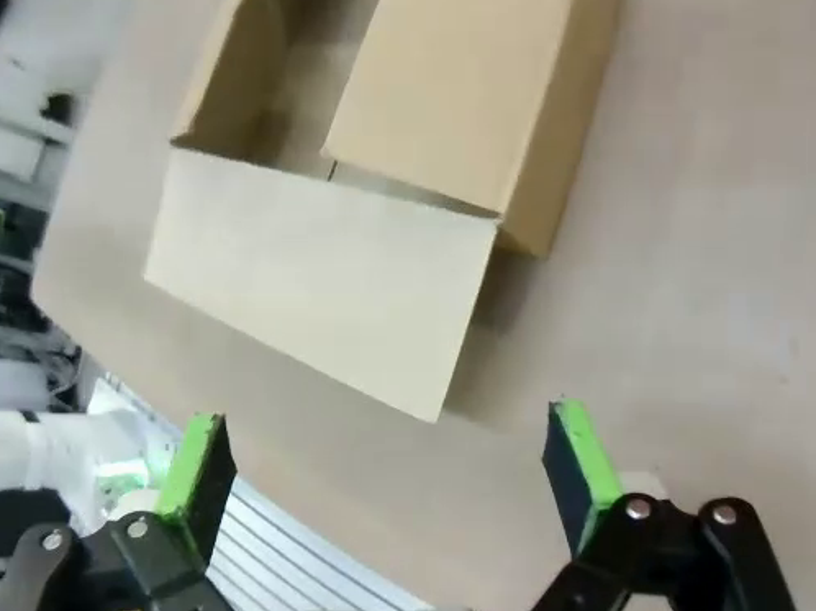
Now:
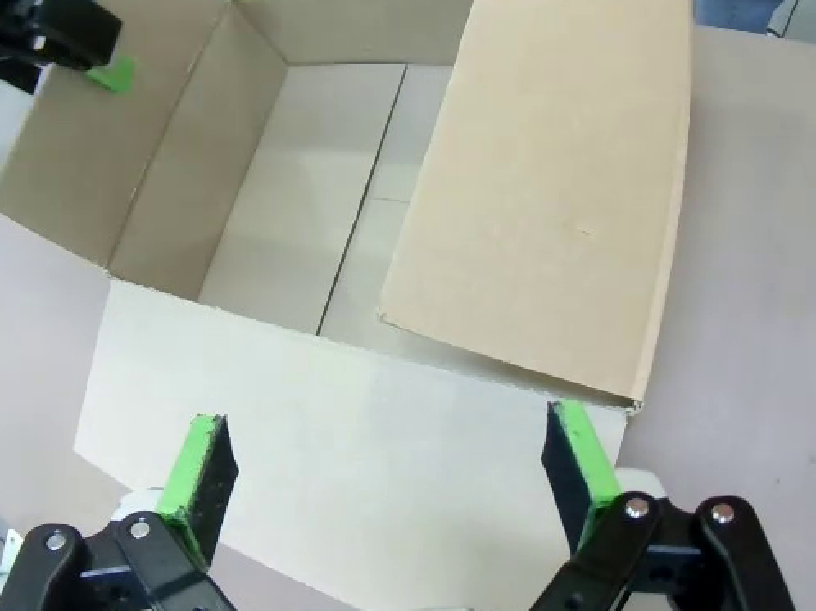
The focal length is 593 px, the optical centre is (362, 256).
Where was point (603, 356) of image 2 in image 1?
[479, 177]
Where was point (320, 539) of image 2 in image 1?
[300, 316]
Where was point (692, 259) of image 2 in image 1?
[611, 124]
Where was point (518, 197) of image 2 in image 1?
[426, 68]
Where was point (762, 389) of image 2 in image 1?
[662, 232]
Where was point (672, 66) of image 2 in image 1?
out of view
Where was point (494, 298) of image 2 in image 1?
[403, 136]
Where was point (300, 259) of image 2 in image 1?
[319, 127]
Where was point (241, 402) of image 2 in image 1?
[256, 222]
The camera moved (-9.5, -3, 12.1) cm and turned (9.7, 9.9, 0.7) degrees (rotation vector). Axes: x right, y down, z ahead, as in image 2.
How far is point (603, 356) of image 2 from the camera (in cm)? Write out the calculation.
Match in image 1: (479, 177)
Lens distortion: too large to triangulate
Estimated depth ≈ 23.7 cm
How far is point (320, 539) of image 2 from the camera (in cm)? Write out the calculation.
Match in image 1: (300, 316)
Lens distortion: too large to triangulate
Estimated depth ≈ 28.1 cm
